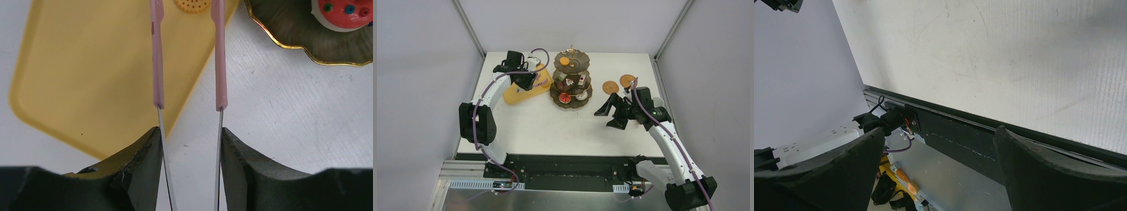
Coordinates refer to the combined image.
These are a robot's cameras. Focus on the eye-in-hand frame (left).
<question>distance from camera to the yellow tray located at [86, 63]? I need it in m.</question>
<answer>approx. 0.281 metres</answer>
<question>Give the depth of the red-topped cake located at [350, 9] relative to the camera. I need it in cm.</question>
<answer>approx. 19.0 centimetres</answer>
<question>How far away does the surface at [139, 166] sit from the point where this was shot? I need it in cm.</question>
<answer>approx. 8.3 centimetres</answer>
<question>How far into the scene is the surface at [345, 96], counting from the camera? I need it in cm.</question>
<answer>approx. 25.0 centimetres</answer>
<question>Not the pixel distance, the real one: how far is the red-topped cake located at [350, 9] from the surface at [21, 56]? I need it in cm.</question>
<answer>approx. 40.2 centimetres</answer>
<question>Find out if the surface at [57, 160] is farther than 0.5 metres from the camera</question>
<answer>no</answer>
